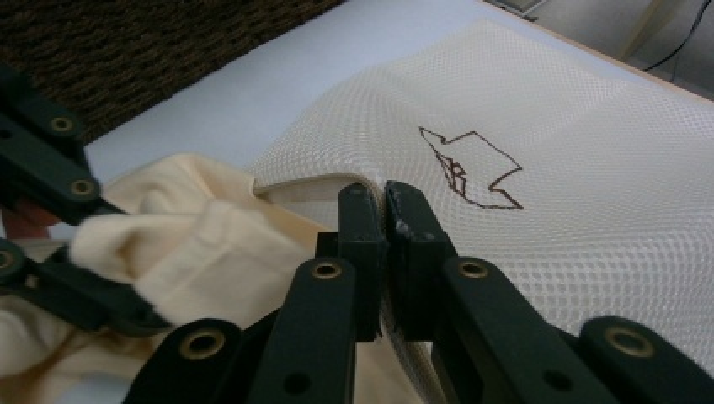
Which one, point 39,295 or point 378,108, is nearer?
point 39,295

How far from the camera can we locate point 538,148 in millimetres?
271

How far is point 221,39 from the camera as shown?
323mm

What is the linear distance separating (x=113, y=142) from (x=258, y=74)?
13.2 cm

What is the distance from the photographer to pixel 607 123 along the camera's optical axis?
283mm

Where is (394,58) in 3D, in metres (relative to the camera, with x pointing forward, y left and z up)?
(0.339, -0.037, 0.135)

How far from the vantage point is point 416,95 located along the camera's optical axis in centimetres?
30.5

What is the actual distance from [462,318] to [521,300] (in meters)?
0.011

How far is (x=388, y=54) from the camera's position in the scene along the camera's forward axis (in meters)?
0.342

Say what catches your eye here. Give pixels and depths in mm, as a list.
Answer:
- brown arrow [470,165]: 260 mm

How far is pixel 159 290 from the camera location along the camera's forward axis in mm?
122

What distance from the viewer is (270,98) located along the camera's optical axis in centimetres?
31.5

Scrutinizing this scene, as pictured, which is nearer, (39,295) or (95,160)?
(39,295)

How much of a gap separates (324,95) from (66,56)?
0.183m

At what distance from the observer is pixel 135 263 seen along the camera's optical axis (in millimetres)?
126

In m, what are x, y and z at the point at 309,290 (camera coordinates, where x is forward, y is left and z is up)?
(0.067, 0.008, -0.016)

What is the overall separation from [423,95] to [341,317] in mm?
275
